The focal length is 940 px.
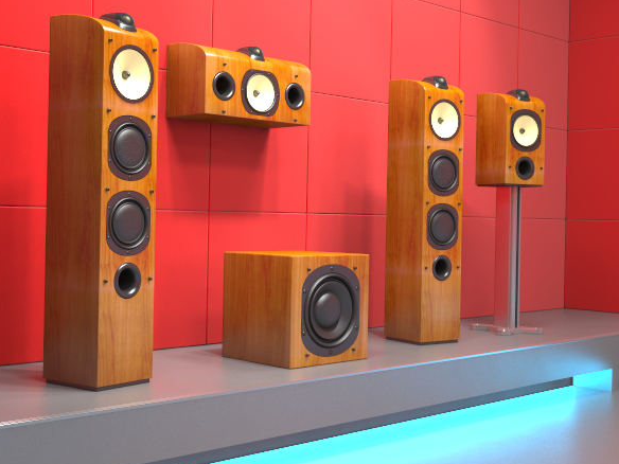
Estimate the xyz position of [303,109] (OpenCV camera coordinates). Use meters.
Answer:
(-0.02, -0.46, 3.53)

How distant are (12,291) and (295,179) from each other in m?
1.26

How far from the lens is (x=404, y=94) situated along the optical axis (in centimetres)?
368

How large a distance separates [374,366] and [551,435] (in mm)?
680

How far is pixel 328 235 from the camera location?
395cm

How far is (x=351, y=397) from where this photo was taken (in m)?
2.93

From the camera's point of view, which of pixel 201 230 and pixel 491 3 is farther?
pixel 491 3

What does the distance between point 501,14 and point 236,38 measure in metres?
1.77

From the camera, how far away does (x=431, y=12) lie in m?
4.39

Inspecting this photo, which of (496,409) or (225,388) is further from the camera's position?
(496,409)

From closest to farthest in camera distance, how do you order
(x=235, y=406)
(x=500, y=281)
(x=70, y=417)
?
1. (x=70, y=417)
2. (x=235, y=406)
3. (x=500, y=281)

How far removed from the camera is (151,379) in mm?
2775

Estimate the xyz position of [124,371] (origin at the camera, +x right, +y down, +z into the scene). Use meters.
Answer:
(-0.51, 0.39, 2.65)

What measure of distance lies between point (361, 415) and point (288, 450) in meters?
0.25

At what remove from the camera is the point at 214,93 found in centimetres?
324

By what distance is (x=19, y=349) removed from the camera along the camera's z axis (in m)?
3.02

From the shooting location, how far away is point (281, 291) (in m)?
3.02

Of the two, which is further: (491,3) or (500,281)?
(491,3)

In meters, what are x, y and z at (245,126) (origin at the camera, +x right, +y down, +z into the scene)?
(-0.25, -0.41, 3.63)

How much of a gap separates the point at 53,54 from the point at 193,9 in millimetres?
880

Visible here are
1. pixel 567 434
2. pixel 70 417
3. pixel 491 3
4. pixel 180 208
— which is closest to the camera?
pixel 70 417

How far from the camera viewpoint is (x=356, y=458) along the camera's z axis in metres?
2.88

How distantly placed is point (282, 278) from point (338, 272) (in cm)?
22
